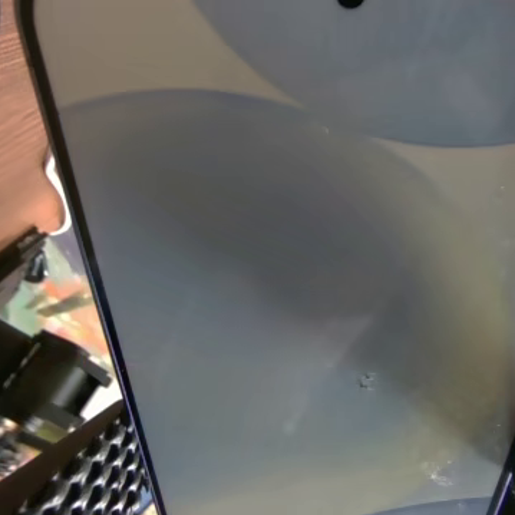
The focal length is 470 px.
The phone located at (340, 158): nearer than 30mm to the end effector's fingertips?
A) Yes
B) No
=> B
